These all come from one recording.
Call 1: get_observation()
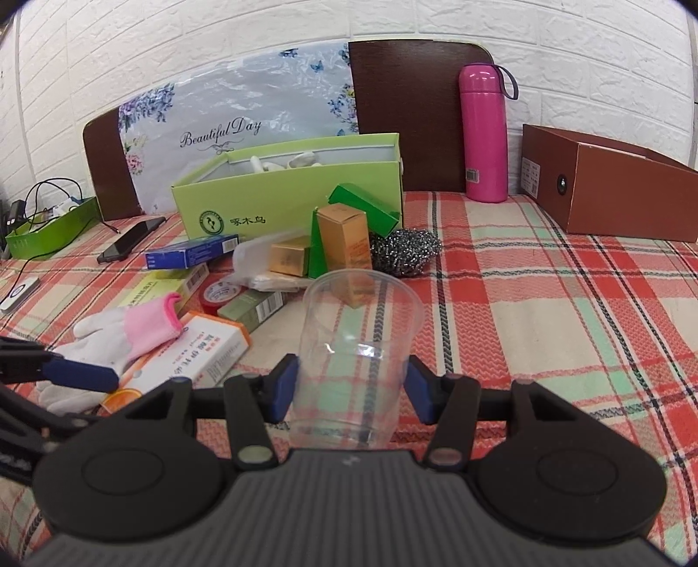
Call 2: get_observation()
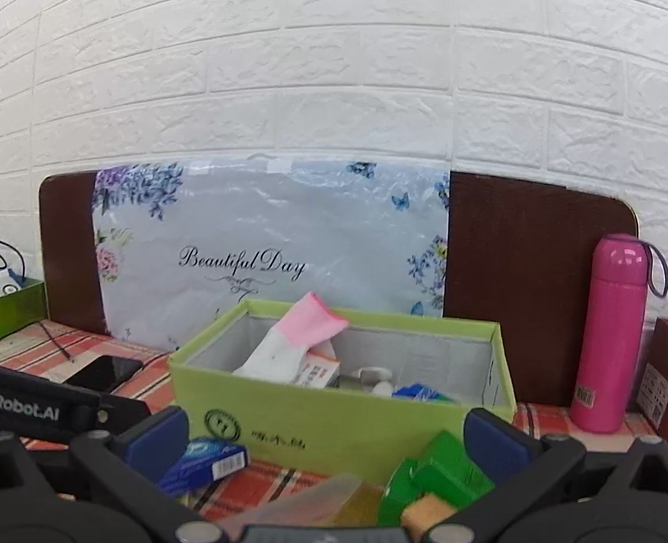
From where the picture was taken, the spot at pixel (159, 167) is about 20.3 in away.
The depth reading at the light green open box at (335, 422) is 11.9 in.
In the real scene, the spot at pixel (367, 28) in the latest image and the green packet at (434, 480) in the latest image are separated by 17.4 in, point to point.
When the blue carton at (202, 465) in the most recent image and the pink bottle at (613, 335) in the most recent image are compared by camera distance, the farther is the pink bottle.
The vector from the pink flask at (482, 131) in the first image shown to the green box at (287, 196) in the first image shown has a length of 10.5 in.
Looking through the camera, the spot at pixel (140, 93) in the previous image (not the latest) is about 18.3 in away.
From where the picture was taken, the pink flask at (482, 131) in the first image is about 14.5 in away.
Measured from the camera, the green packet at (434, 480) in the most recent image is 8.8 in away.
